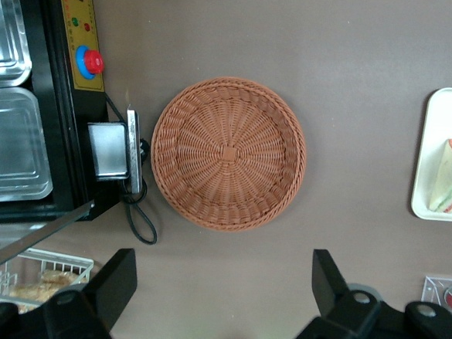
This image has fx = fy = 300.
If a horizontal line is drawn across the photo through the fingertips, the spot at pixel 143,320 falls below it.
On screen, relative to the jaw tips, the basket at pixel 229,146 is higher.
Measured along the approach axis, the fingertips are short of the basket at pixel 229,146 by 435 millimetres.
